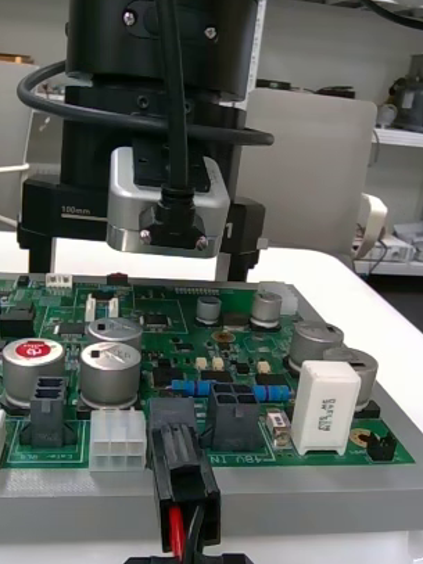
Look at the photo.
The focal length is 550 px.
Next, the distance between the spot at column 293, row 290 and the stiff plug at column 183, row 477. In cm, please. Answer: ~18.0 cm
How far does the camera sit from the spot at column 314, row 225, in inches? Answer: It's about 72.1 in away.
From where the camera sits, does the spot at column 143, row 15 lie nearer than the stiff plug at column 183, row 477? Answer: No
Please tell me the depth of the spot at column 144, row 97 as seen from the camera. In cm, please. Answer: The depth is 24.0 cm.
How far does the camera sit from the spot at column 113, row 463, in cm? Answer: 13.2 cm.
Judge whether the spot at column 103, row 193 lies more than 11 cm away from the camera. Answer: Yes
